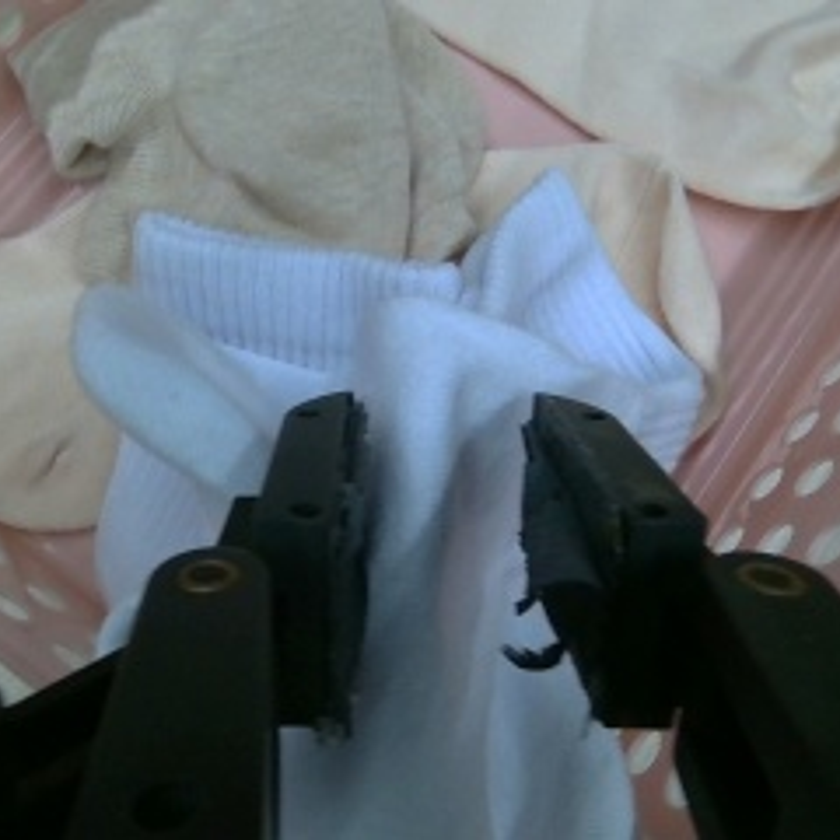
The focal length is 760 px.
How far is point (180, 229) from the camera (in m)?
0.147
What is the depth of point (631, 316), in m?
0.165
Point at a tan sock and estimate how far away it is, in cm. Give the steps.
Pixel: (271, 117)
Edges: (52, 143), (481, 116)
Span in pixels = √((481 − 52)² + (143 − 116)²) = 430 px
Actual span ≈ 9.9 cm
Distance = focal length × actual span / span in pixels = 760 × 9.9 / 430 = 17.5 cm
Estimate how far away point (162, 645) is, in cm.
6.2
